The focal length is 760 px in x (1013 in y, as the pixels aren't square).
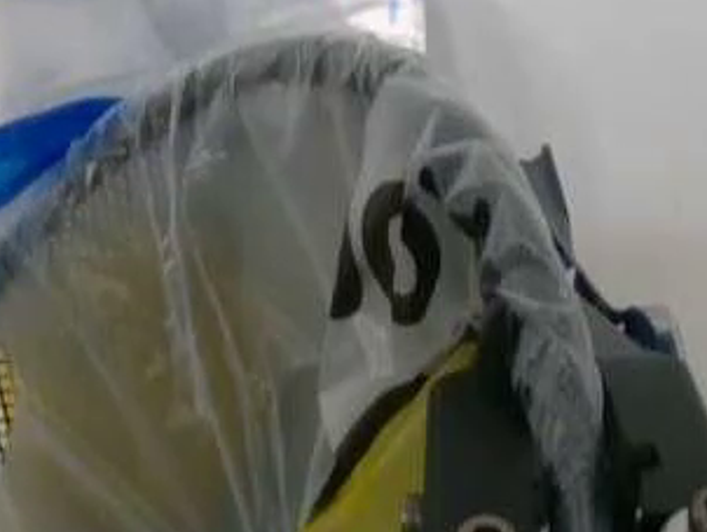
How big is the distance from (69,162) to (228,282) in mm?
46

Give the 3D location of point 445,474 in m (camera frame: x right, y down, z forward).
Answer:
(0.012, 0.020, 0.096)

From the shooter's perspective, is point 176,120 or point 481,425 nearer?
point 481,425

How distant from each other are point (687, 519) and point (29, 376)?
0.170 m

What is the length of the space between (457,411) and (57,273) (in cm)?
13.1

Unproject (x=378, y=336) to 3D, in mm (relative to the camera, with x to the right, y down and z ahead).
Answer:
(5, 9, 133)

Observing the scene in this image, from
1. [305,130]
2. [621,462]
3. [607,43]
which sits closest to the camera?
[621,462]

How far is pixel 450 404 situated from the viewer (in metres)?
0.106

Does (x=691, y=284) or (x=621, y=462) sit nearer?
(x=621, y=462)

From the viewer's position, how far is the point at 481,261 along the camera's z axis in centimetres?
11.5

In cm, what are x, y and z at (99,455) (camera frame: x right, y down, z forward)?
(-6.5, 3.7, 20.5)

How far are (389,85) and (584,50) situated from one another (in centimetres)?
21.1

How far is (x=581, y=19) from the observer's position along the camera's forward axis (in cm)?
31.8

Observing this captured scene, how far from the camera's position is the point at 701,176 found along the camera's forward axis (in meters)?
0.321

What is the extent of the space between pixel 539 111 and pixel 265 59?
0.651ft

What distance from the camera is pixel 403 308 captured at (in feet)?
0.424

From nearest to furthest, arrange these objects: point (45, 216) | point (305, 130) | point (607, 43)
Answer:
point (305, 130), point (45, 216), point (607, 43)

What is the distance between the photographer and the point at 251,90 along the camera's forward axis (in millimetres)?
166

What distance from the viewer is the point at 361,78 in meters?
0.145

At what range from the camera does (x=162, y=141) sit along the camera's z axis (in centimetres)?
18.4

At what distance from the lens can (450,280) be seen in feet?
0.410

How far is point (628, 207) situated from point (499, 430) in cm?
25.6

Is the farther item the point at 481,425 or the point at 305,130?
the point at 305,130
